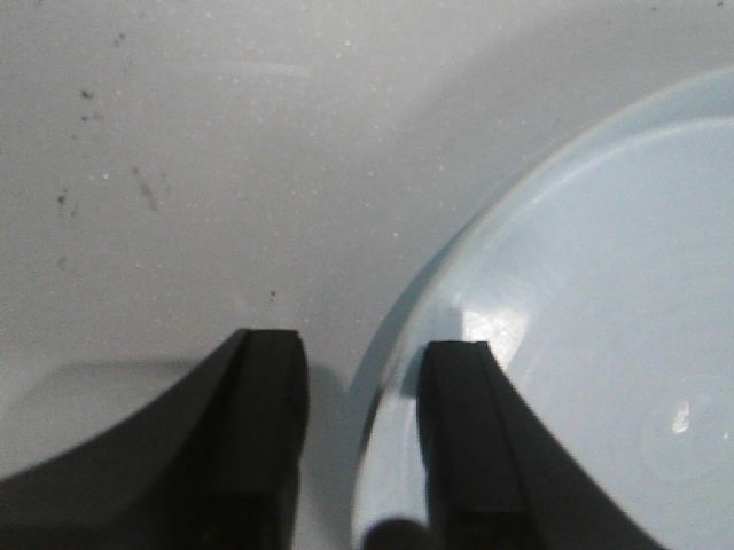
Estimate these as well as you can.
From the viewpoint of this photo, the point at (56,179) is 11.1 cm away.
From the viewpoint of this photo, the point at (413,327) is 12.9 cm away.
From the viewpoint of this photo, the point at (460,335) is 13.1 cm away.
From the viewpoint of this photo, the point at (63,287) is 11.6 cm away.
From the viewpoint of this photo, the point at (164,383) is 12.4 cm away.
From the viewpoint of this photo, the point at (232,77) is 11.2 cm away.
